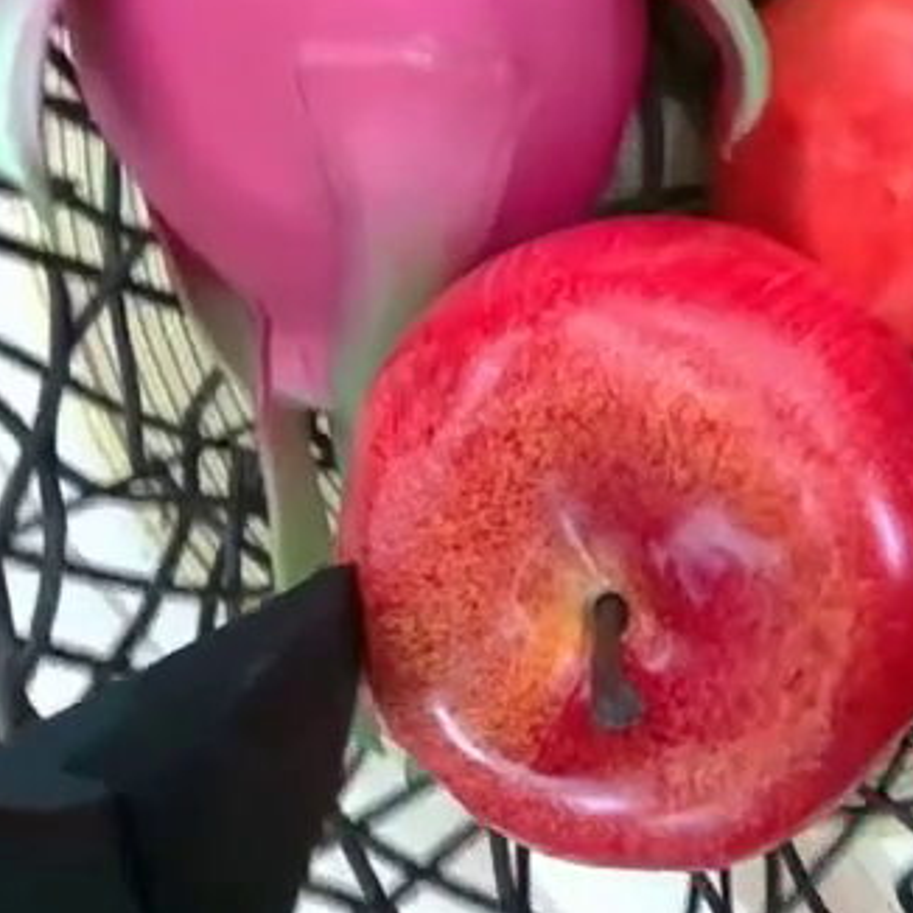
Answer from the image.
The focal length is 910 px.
Q: Moving the dragon fruit located at (x=343, y=110) only sideways to close the gap with the red apple, does it go left or right?
A: right
Q: Does hugging the right side of the frame give less or more clearance from the red apple than hugging the left side?
A: less
Q: In a top-to-bottom list of what's in the photo, would the dragon fruit located at (x=343, y=110) be placed after the red apple?
A: no
